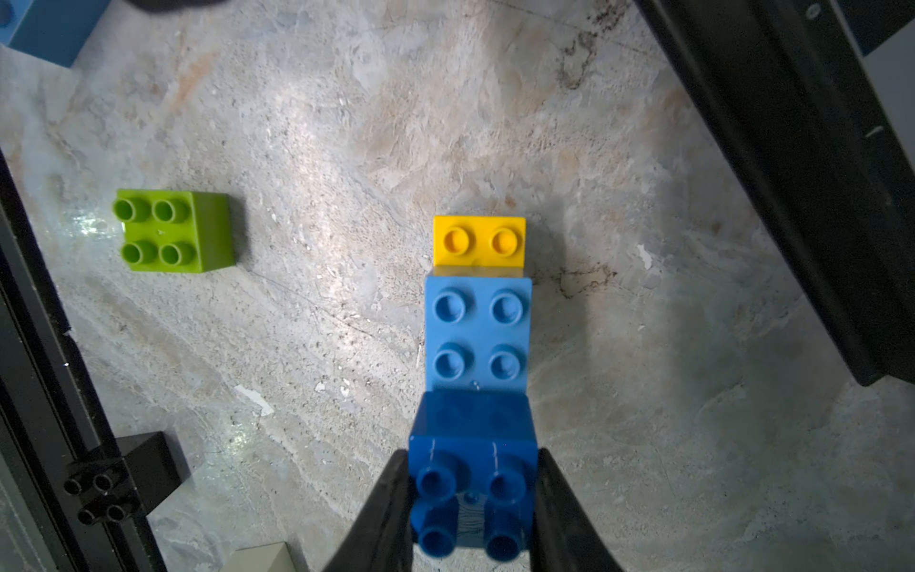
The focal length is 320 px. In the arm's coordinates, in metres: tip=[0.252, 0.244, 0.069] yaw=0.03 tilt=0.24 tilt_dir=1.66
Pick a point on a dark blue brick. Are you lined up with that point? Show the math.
Dark blue brick: pixel (472, 426)
Where the gripper would land: (468, 465)
Error right in the picture ≈ 0.002 m
Error up in the picture ≈ 0.021 m
Picture right, in the arm's axes = (cos(yaw), sin(yaw)) = (cos(0.03), sin(0.03)) = (1.000, 0.030)
Picture up, in the arm's axes = (-sin(yaw), cos(yaw)) = (-0.030, 1.000)
Move = error right * picture right + error up * picture up = 0.002 * (1.000, 0.030) + 0.021 * (-0.030, 1.000) = (0.001, 0.021) m
Goal = tip + move = (0.252, 0.244) + (0.001, 0.021) = (0.253, 0.265) m
Length of the move = sqrt(0.001^2 + 0.021^2) = 0.021 m
Lined up (within 0.02 m)? 0.021 >= 0.02, so no
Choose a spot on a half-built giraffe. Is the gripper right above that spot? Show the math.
Half-built giraffe: pixel (477, 332)
Where the gripper would land: (468, 465)
Error right in the picture ≈ 0.003 m
Error up in the picture ≈ 0.037 m
Picture right, in the arm's axes = (cos(yaw), sin(yaw)) = (cos(0.03), sin(0.03)) = (1.000, 0.030)
Picture up, in the arm's axes = (-sin(yaw), cos(yaw)) = (-0.030, 1.000)
Move = error right * picture right + error up * picture up = 0.003 * (1.000, 0.030) + 0.037 * (-0.030, 1.000) = (0.002, 0.037) m
Goal = tip + move = (0.252, 0.244) + (0.002, 0.037) = (0.254, 0.281) m
Length of the move = sqrt(0.002^2 + 0.037^2) = 0.037 m
Lined up (within 0.02 m)? 0.037 >= 0.02, so no
